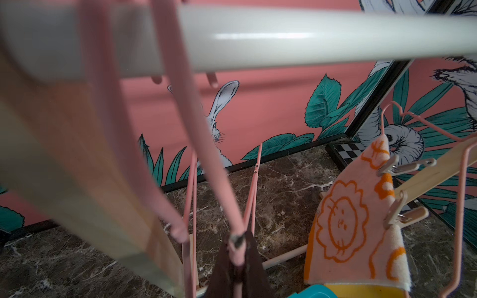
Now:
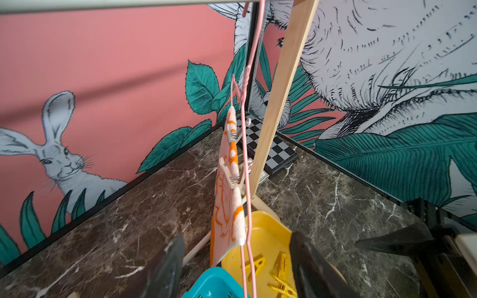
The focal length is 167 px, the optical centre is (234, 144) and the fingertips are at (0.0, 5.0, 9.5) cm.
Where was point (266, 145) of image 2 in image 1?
[420, 190]
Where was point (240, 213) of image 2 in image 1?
[403, 254]
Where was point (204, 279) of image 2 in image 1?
[313, 293]
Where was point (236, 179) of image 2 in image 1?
[397, 215]
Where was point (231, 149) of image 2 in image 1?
[385, 181]
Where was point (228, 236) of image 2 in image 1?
[370, 270]
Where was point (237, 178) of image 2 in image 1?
[397, 215]
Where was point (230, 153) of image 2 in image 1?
[383, 185]
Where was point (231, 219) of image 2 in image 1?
[381, 255]
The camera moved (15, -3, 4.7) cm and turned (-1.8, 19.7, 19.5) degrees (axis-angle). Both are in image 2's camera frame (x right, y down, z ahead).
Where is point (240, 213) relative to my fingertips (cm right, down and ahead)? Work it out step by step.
Same point in image 1: (403, 254)
Lens distortion: small
Corrected for the turn = (403, 254) rotated by (1.8, -19.7, -19.5) degrees = (331, 183)
Disparity in x = 331 - 240 = 91 px
Pixels from centre = 331 - 234 = 97 px
Depth = (focal length * move right - pixels from centre * move ahead) / disparity = (167 * 15 - 97 * 4.7) / 91 = (2505 - 455.9) / 91 = 2049.1 / 91 = 22.5 cm
Right of the camera ≈ 0.8 cm
Down from the camera ≈ 8.6 cm
Offset = (right, down, depth) - fingertips = (0.8, 8.6, 22.5) - (0.0, 5.0, 9.5) = (0.8, 3.6, 13.0) cm
Would the fingertips close on that exact spot? no
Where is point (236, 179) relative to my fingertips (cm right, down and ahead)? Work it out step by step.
Same point in image 1: (397, 215)
Lens distortion: small
Corrected for the turn = (397, 215) rotated by (1.8, -19.7, -19.5) degrees = (320, 157)
Disparity in x = 320 - 236 = 84 px
Pixels from centre = 320 - 234 = 86 px
Depth = (focal length * move right - pixels from centre * move ahead) / disparity = (167 * 15 - 86 * 4.7) / 84 = (2505 - 404.2) / 84 = 2100.8 / 84 = 25.0 cm
Right of the camera ≈ 0.3 cm
Down from the camera ≈ 4.8 cm
Offset = (right, down, depth) - fingertips = (0.3, 4.8, 25.0) - (0.0, 5.0, 9.5) = (0.3, -0.2, 15.5) cm
Would the fingertips close on that exact spot? no
